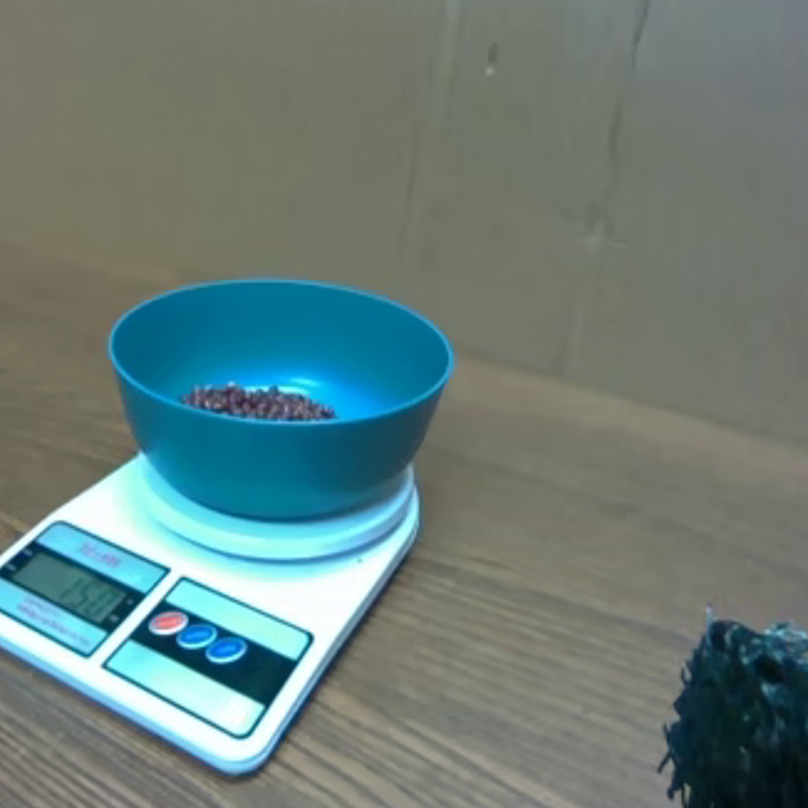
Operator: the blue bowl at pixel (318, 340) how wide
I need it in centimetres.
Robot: Around 13.6 cm across.
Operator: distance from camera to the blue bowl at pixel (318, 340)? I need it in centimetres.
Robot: 47.3 cm or so.
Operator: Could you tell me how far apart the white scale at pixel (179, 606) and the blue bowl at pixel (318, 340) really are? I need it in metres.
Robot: Somewhere around 0.186 m.
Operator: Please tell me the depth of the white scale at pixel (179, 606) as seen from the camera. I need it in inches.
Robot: Close to 13.5 in.
